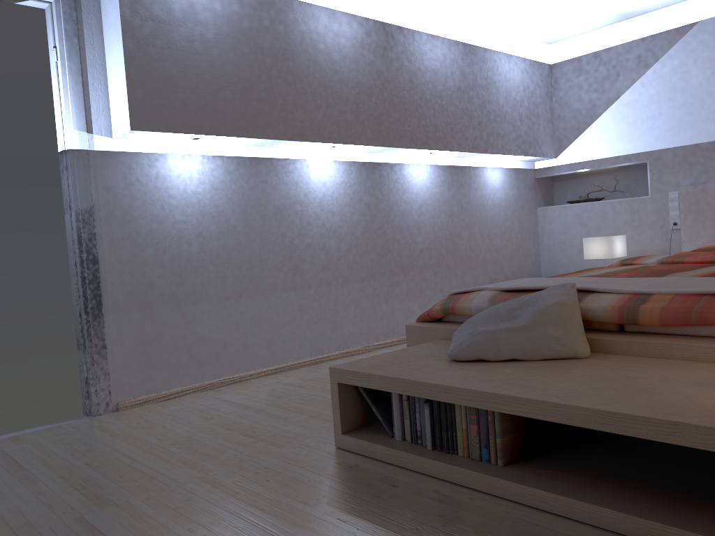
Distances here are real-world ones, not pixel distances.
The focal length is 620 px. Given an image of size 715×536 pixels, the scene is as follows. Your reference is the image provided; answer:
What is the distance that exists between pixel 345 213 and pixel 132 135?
153cm

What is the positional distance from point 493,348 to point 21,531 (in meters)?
1.57

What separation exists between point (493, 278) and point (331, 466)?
135 inches

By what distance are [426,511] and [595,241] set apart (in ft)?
11.7

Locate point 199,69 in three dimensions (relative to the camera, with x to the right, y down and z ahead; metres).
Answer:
(-0.82, -1.03, 3.21)

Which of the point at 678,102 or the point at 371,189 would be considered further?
the point at 678,102

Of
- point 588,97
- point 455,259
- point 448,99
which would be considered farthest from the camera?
point 588,97

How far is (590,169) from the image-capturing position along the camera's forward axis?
532 centimetres

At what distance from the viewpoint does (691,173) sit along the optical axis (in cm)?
473

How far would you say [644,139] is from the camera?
496cm

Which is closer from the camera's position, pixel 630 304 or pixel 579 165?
pixel 630 304

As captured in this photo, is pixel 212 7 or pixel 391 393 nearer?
pixel 391 393

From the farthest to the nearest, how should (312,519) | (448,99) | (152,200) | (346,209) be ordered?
(448,99), (346,209), (152,200), (312,519)

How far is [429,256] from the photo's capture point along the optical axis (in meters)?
4.71

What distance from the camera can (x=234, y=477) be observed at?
209 centimetres

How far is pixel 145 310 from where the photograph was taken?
3.22 meters

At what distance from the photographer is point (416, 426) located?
6.93 feet

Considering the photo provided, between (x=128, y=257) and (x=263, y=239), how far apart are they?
0.83 meters

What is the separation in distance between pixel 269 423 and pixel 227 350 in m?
0.94

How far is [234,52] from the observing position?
3.35m

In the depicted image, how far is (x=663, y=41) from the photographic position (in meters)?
4.79

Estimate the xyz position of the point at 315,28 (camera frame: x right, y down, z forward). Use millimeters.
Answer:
(-250, -1441, 3732)

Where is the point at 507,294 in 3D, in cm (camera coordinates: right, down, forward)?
(65, 12, 266)
